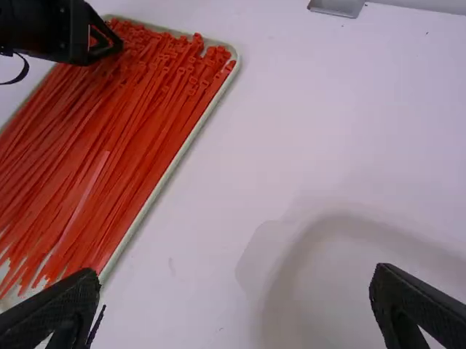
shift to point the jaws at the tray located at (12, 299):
9 inches to the left, 7 inches down.
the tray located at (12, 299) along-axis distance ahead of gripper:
5 inches.
